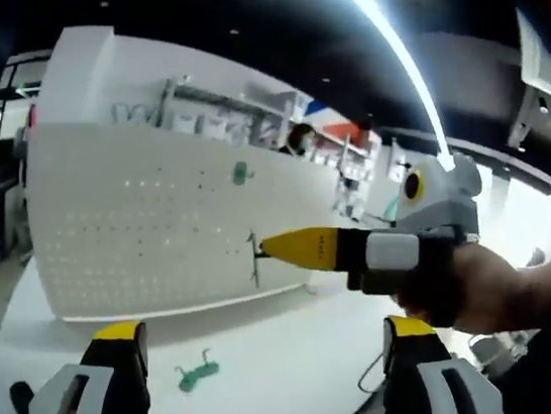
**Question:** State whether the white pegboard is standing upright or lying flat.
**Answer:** Standing upright

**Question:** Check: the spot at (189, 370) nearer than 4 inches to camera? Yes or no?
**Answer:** no

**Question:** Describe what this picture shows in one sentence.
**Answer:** A wide-angle view shows a hand holding a yellow, black and grey gripper in front of a white pegboard on a white table, with a green hooked piece lying on the table and shelves in the background.

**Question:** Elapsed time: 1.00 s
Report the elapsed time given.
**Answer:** The elapsed time is 1.00 s.

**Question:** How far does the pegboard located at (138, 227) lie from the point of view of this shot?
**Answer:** 12.0 inches

